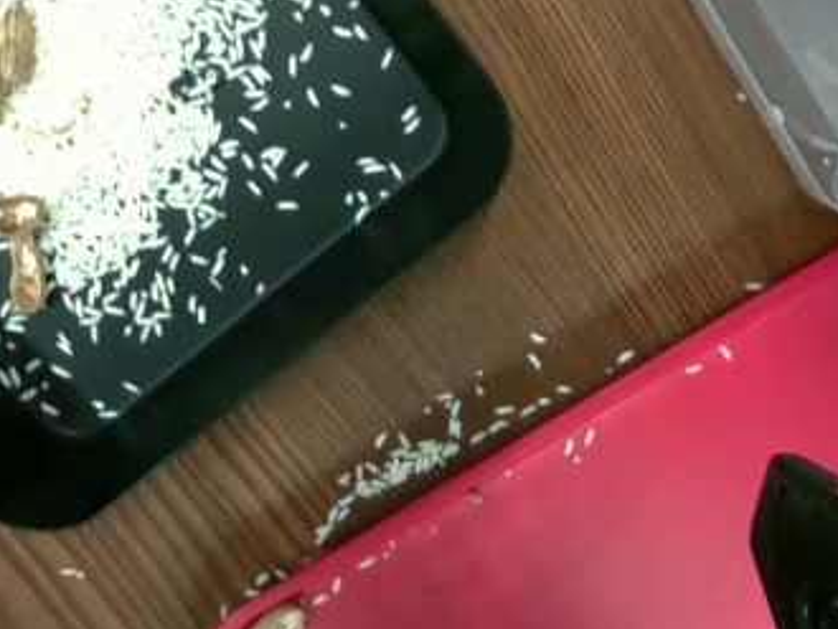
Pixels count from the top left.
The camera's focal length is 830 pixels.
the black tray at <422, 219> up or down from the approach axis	down
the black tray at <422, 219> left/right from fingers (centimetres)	2 to the right
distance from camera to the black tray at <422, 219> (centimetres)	26
